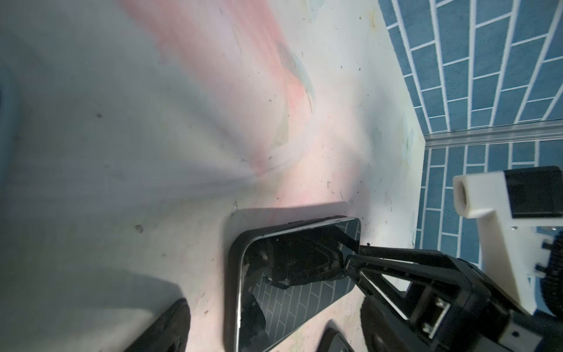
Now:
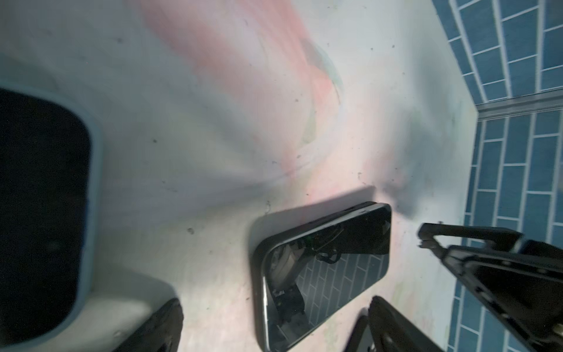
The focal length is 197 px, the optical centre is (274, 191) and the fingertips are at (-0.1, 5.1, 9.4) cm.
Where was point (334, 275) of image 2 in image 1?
[300, 291]
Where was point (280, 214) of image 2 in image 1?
[249, 216]
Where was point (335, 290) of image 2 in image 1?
[301, 306]
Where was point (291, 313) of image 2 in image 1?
[259, 326]
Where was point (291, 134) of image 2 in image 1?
[263, 134]
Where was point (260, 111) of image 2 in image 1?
[231, 105]
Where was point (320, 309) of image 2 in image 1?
[285, 326]
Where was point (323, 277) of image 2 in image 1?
[289, 293]
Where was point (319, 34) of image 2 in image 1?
[294, 41]
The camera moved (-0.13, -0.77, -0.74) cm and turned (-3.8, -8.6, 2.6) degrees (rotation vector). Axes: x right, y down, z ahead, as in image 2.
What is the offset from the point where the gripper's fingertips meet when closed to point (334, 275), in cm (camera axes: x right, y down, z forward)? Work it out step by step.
In image 1: (300, 291)
Lens distortion: small
Corrected for the turn = (300, 291) rotated by (3.8, 8.6, -2.6) degrees = (334, 276)
Disparity in y = 276 − 275 = 1 px, too small to triangulate
Estimated depth ≈ 14.9 cm
Right of the camera ≈ 4.6 cm
Down from the camera ≈ 5.9 cm
From the fingertips = (right, down, depth) − fingertips = (4.6, 5.9, 14.9) − (-0.1, 5.1, 9.4) = (4.7, 0.8, 5.5) cm
Between the fingers? no
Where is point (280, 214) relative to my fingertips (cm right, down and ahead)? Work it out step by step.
In image 1: (249, 216)
Lens distortion: small
Corrected for the turn = (249, 216) rotated by (3.8, 8.6, -2.6) degrees = (280, 203)
Disparity in y = 203 − 214 = -11 px
Pixels from centre = 203 − 191 = 12 px
Depth = (focal length × move down − pixels from centre × move ahead) ÷ disparity = (197 × (-0.77) − 12 × (-0.74)) ÷ (-11) = (-151.69 − (-8.88)) ÷ (-11) = -142.81 ÷ (-11) = 13.0 cm
Right of the camera = (x − centre x) × depth ÷ focal length = (280 − 274) × 13.0 ÷ 197 = 0.4 cm
Down from the camera = (y − centre y) × depth ÷ focal length = (214 − 191) × 13.0 ÷ 197 = 1.5 cm
From the fingertips = (right, down, depth) − fingertips = (0.4, 1.5, 13.0) − (-0.1, 5.1, 9.4) = (0.5, -3.6, 3.6) cm
Between the fingers? no
